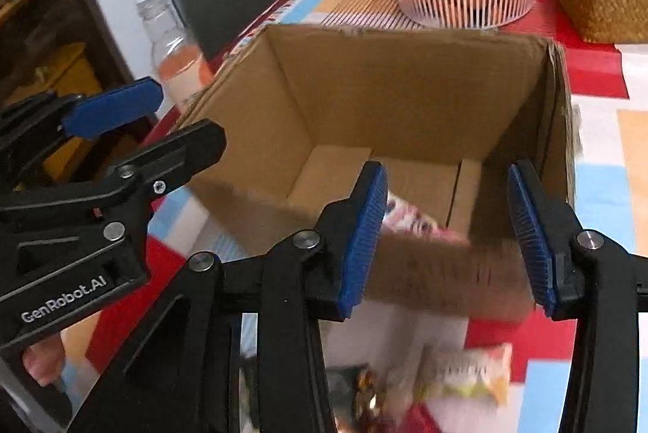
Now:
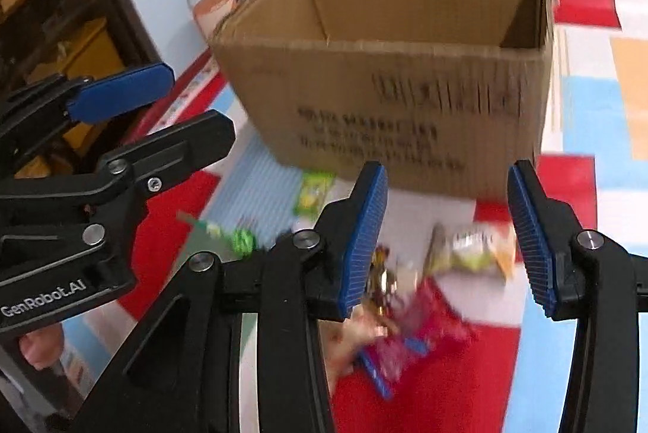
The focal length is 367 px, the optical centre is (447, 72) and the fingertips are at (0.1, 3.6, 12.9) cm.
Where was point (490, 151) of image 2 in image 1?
[484, 276]
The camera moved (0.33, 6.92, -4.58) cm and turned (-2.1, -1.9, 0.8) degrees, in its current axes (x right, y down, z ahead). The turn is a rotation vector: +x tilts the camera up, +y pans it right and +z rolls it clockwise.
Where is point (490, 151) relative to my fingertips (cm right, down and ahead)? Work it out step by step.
Match in image 1: (484, 276)
Lens distortion: too large to triangulate
Depth ≈ 22.4 cm
Right of the camera ≈ 2.6 cm
Down from the camera ≈ 5.0 cm
Offset = (right, down, depth) - fingertips = (2.6, 5.0, 22.4) - (0.1, 3.6, 12.9) = (2.5, 1.4, 9.5) cm
Between the fingers? no
